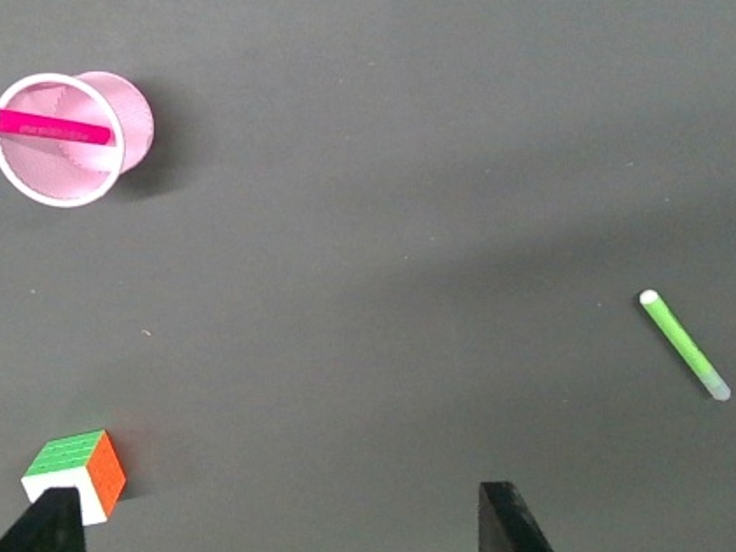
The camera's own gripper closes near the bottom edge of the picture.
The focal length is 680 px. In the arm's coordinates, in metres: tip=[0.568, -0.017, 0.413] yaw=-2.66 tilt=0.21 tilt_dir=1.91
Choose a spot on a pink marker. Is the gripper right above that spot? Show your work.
Pink marker: at (4, 121)
Where the gripper would land: (329, 198)
Error right in the image ≈ -0.206 m
Error up in the image ≈ 0.077 m
Image right, in the arm's axes = (cos(yaw), sin(yaw)) = (cos(-2.66), sin(-2.66)) = (-0.886, -0.463)
Image up, in the arm's axes = (-sin(yaw), cos(yaw)) = (0.463, -0.886)
Move = error right * image right + error up * image up = -0.206 * (-0.886, -0.463) + 0.077 * (0.463, -0.886) = (0.218, 0.027) m
Goal = tip + move = (0.568, -0.017) + (0.218, 0.027) = (0.786, 0.010) m
Distance to move = sqrt(0.218^2 + 0.027^2) = 0.220 m
Lined up (within 0.02 m)? 0.220 >= 0.02, so no
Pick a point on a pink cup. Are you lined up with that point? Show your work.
Pink cup: at (63, 173)
Where the gripper would land: (329, 198)
Error right in the image ≈ -0.202 m
Error up in the image ≈ 0.031 m
Image right, in the arm's axes = (cos(yaw), sin(yaw)) = (cos(-2.66), sin(-2.66)) = (-0.886, -0.463)
Image up, in the arm's axes = (-sin(yaw), cos(yaw)) = (0.463, -0.886)
Move = error right * image right + error up * image up = -0.202 * (-0.886, -0.463) + 0.031 * (0.463, -0.886) = (0.193, 0.066) m
Goal = tip + move = (0.568, -0.017) + (0.193, 0.066) = (0.761, 0.049) m
Distance to move = sqrt(0.193^2 + 0.066^2) = 0.204 m
Lined up (within 0.02 m)? 0.204 >= 0.02, so no
